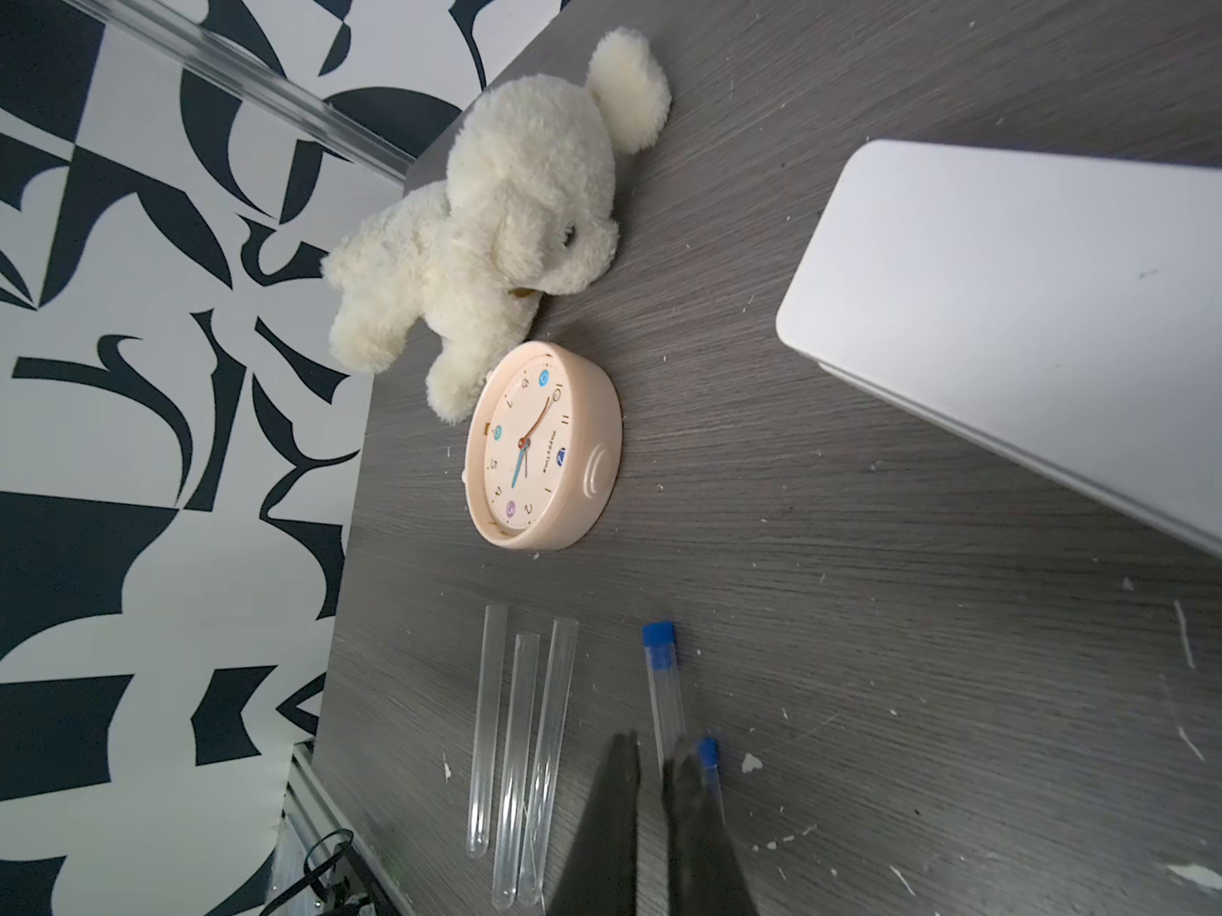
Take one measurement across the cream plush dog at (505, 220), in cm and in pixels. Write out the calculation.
Physical span ≈ 27.3 cm
Opposite edges: (362, 371), (656, 63)
Span in pixels = sqrt((656 - 362)^2 + (371 - 63)^2) = 426 px
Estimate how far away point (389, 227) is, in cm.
34.0
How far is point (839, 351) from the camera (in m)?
0.166
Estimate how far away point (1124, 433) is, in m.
0.118
